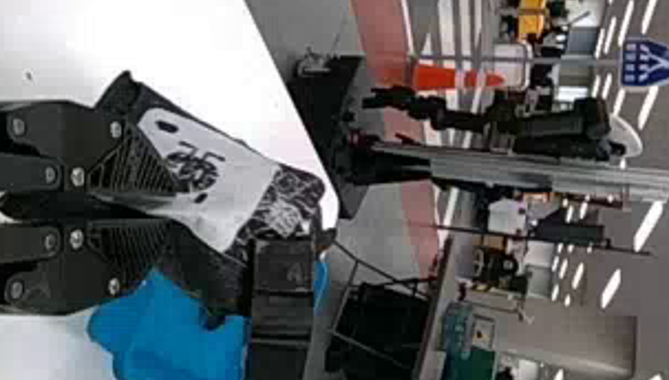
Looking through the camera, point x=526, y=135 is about 180 cm away.
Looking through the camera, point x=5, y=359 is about 34 cm away.
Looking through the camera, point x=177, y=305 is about 52 cm away.
